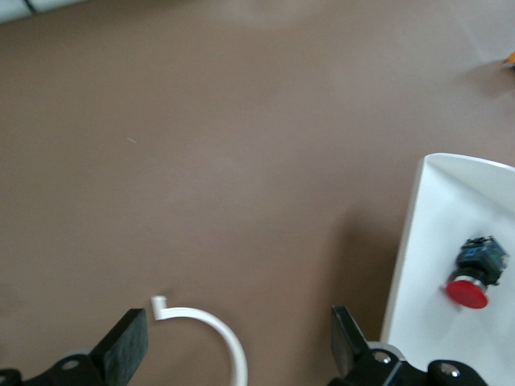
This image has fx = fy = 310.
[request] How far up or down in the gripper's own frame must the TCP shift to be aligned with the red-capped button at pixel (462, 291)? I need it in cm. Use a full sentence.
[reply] The gripper's vertical error to the red-capped button at pixel (462, 291), expressed in its own frame, is 5.6 centimetres down.
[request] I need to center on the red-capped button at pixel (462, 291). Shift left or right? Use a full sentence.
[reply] To grasp the red-capped button at pixel (462, 291), the jaws have to slide right.
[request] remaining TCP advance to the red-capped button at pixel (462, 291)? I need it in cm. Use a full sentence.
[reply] Along the tool axis, the red-capped button at pixel (462, 291) sits beyond the tool tip by 16.8 centimetres.
